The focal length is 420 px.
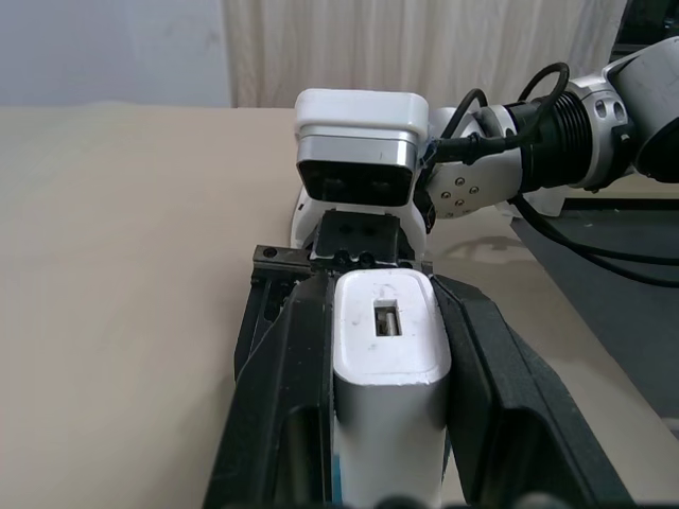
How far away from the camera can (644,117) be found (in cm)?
22.6

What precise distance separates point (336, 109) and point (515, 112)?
0.520ft

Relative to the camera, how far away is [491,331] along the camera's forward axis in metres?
0.072

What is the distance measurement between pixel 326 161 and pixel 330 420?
0.096 m

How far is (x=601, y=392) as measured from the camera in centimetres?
19.8

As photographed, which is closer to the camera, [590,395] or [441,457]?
[441,457]

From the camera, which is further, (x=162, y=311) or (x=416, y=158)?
(x=162, y=311)

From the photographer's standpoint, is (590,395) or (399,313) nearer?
(399,313)

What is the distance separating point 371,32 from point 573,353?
130.2 cm

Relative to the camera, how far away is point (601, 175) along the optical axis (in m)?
0.244

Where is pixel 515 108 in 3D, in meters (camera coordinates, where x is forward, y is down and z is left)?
(0.254, -0.091, -0.107)

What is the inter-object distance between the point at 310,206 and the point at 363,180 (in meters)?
0.043

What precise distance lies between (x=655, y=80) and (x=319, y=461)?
26.9cm

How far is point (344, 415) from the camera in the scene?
0.077 m

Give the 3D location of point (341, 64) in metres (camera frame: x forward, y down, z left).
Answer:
(1.333, -0.617, -0.006)

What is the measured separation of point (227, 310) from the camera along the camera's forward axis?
0.237 metres

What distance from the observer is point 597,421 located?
0.185m

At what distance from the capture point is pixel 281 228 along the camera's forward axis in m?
0.314

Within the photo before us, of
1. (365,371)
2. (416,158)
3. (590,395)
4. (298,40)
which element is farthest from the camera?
(298,40)

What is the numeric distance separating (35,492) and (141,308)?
103 mm

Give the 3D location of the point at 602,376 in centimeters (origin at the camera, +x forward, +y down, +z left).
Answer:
(20.6, 6.0, -13.1)

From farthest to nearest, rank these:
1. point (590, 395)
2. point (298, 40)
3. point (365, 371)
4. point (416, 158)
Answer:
point (298, 40) → point (590, 395) → point (416, 158) → point (365, 371)

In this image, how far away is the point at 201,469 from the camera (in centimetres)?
16.0
